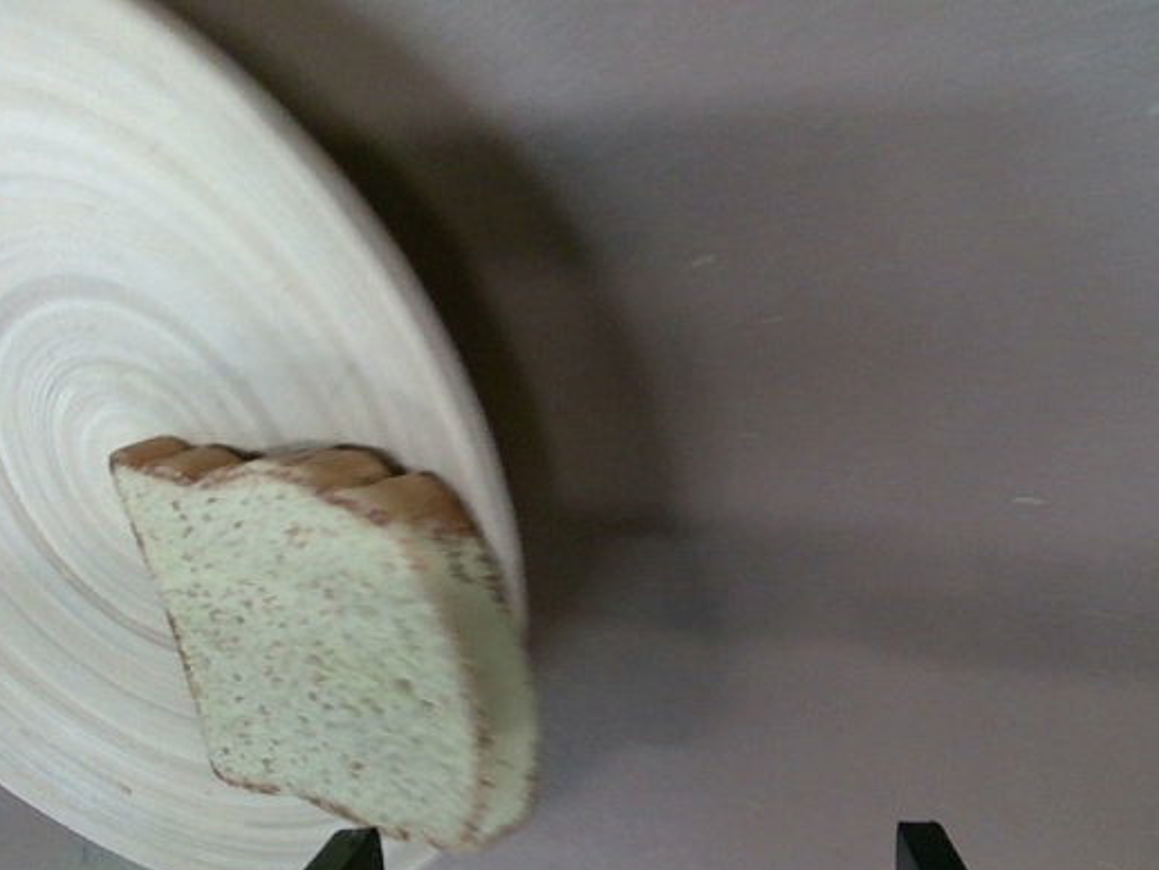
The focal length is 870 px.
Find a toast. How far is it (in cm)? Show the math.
Location: (335, 655)
Edge pixels: (282, 451), (415, 842)
Apparent size = sqrt((415 - 282)^2 + (842 - 451)^2) = 413 px
Actual size: about 11.2 cm
Depth = focal length * actual size / apparent size = 870 * 11.2 / 413 = 23.6 cm
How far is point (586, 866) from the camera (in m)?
0.310
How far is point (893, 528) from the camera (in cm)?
22.0
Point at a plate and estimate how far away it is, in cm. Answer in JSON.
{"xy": [108, 389], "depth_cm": 25.5}
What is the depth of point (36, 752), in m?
0.324
